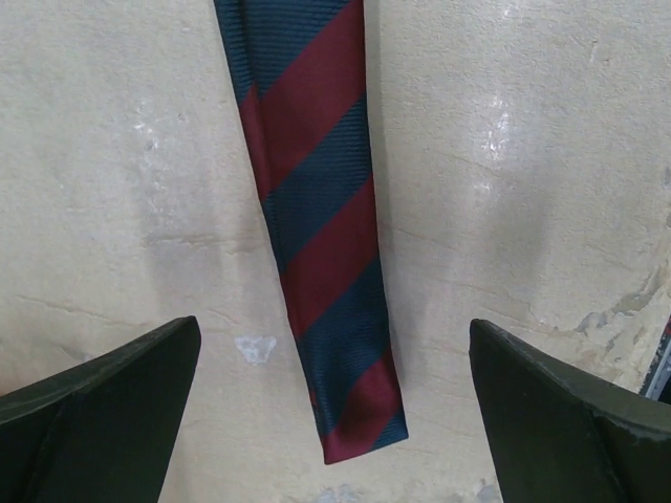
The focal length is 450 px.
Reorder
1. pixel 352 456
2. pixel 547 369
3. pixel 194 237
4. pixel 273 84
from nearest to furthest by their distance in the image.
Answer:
1. pixel 547 369
2. pixel 273 84
3. pixel 194 237
4. pixel 352 456

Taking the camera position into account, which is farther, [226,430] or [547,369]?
[226,430]

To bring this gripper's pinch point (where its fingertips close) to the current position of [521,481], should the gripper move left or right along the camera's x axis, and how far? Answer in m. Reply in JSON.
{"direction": "right", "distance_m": 0.043}

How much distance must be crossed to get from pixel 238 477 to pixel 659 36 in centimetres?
25.8

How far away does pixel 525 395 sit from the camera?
0.098 metres

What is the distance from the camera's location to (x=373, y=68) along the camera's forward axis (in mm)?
145

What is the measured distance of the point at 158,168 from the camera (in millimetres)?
159

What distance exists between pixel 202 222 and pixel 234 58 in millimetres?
60

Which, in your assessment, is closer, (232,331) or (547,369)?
(547,369)

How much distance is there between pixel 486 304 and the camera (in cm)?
18.6

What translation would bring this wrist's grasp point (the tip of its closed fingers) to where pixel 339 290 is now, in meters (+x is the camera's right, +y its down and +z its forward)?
(0.002, -0.010, 0.023)

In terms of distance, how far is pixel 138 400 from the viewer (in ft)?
0.353

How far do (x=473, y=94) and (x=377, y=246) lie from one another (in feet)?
0.206

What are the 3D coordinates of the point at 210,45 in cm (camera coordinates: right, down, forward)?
(-3.9, -6.4, 14.2)

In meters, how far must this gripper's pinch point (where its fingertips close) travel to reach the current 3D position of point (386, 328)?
0.043

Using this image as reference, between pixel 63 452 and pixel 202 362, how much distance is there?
119 millimetres

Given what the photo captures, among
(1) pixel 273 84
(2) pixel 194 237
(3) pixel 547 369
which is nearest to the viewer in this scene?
(3) pixel 547 369

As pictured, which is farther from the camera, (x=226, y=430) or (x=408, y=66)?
(x=226, y=430)

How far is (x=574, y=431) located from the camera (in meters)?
0.076

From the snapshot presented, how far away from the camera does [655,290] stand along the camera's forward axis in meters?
0.183

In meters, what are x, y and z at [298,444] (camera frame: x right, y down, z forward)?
(-0.018, 0.095, 0.223)

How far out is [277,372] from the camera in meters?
0.201

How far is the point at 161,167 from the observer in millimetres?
159

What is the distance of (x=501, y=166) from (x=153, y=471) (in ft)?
0.469

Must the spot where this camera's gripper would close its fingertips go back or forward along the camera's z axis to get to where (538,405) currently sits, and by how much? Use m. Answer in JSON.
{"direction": "back", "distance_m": 0.057}

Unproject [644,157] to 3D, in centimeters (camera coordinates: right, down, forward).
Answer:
(11.2, -3.4, 15.8)

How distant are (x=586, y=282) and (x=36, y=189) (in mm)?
213
